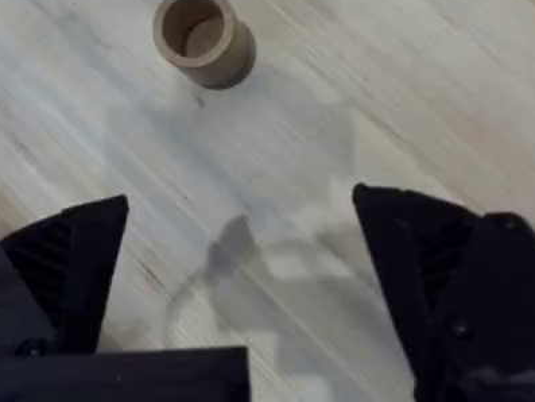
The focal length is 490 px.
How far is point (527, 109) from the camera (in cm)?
34.3
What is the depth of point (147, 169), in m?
0.39
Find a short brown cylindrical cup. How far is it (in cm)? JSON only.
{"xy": [190, 18], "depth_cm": 36.6}
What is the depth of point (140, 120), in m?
0.40
